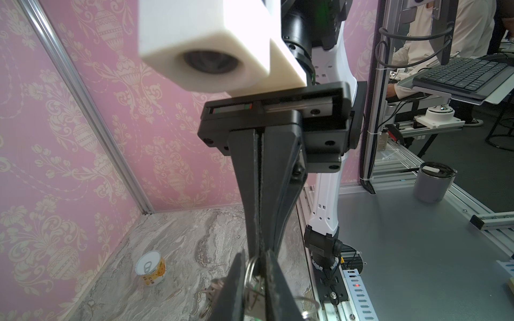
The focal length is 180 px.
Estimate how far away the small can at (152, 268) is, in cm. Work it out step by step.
Real size ~ 9.4 cm
Endpoints: (142, 256), (162, 279)
Apparent size = sqrt((162 - 142)**2 + (279 - 256)**2) = 30 px
Depth = focal length * real size / apparent size = 180 * 9.4 / 30 = 56.4 cm
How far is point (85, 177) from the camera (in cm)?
64.4
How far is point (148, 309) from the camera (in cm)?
50.9
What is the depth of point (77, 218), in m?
0.606
